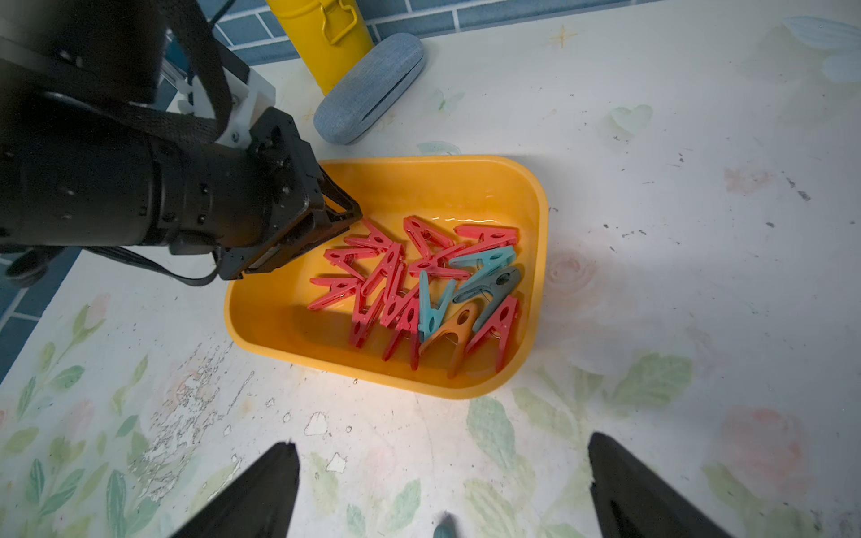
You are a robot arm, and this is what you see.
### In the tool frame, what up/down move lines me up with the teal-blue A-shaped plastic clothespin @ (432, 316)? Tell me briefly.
You'd move 0.052 meters down.

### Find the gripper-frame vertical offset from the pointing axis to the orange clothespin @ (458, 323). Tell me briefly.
Go 0.053 meters down.

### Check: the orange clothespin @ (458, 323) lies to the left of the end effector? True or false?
False

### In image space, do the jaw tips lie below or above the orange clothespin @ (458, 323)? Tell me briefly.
In the photo, the jaw tips are below the orange clothespin @ (458, 323).

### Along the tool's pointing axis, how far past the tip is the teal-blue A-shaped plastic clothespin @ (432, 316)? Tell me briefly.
Close to 0.151 meters.

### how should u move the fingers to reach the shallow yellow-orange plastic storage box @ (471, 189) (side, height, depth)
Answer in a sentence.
Go 0.030 meters to the right, 0.035 meters up and 0.205 meters forward.

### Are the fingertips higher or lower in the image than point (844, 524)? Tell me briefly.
The fingertips are higher in the image.

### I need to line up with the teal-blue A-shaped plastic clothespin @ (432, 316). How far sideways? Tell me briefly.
Something like 0.003 meters to the left.

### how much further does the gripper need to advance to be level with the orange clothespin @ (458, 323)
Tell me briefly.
About 0.142 meters.

